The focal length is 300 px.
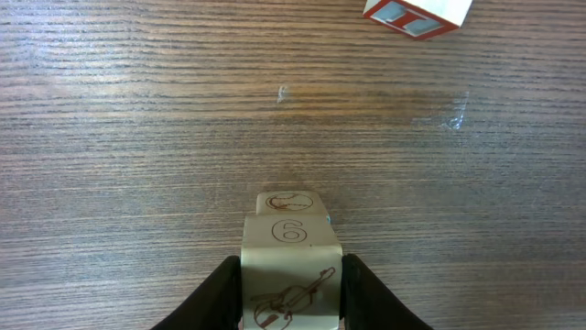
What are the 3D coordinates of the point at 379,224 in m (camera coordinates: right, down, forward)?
(0.044, 0.030, 0.153)

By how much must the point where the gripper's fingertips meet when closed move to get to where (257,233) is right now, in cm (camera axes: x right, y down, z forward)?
(-1.1, -1.2, 0.2)

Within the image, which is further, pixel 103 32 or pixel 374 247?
pixel 374 247

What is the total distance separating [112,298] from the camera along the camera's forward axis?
15.0 cm

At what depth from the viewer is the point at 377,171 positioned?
14.6 centimetres

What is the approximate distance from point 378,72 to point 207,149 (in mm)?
85

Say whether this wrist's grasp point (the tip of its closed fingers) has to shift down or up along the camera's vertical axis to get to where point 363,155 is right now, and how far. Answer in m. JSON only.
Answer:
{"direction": "up", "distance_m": 0.039}

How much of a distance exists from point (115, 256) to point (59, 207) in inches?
1.33

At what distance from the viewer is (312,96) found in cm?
13.4

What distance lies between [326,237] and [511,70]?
4.86 inches

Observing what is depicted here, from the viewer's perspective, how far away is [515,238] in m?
0.162

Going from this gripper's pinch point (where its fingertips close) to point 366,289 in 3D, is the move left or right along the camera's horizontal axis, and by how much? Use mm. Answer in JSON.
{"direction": "right", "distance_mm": 18}

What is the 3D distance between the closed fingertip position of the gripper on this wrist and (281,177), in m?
0.055

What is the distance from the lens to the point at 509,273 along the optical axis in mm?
167

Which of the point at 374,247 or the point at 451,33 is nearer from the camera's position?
the point at 451,33

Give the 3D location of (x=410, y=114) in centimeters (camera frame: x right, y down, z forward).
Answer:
(5.5, -2.4, 14.0)

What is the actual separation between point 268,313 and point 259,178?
6.7cm

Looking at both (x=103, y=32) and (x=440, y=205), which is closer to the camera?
(x=103, y=32)

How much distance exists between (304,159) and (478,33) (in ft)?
0.321

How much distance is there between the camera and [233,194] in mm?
142

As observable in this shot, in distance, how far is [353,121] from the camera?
139mm

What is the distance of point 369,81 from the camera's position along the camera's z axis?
0.442 feet

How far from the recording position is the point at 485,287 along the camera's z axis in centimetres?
16.8

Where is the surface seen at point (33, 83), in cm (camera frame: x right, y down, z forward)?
(-10.9, -3.4, 12.3)

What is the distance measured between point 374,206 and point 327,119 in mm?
51
